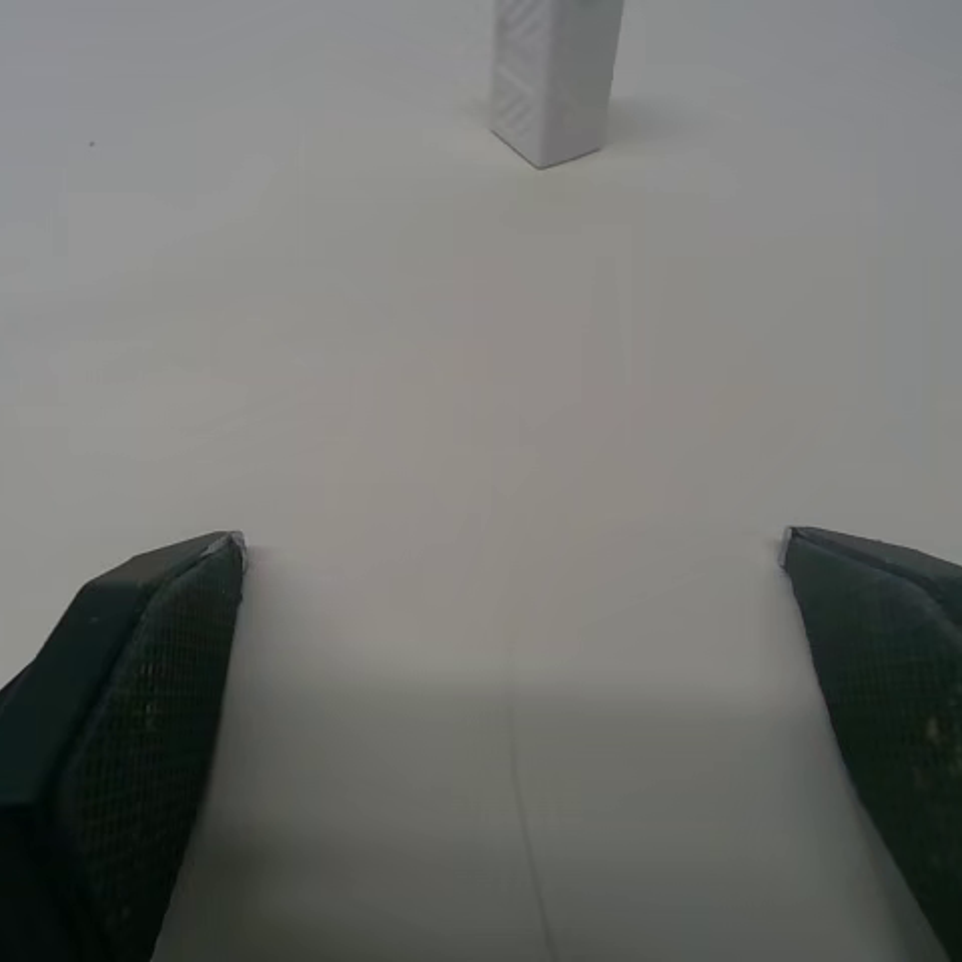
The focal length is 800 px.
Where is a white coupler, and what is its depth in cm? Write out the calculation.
Pixel: (554, 83)
Opposite edges: (491, 81), (611, 85)
Size in the image = sqrt((611 - 491)^2 + (85 - 81)^2) = 120 px
True size: about 2.4 cm
Depth = focal length * true size / size in the image = 800 * 2.4 / 120 = 16.0 cm
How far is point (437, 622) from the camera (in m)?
0.099
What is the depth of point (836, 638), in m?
0.085
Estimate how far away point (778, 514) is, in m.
0.108
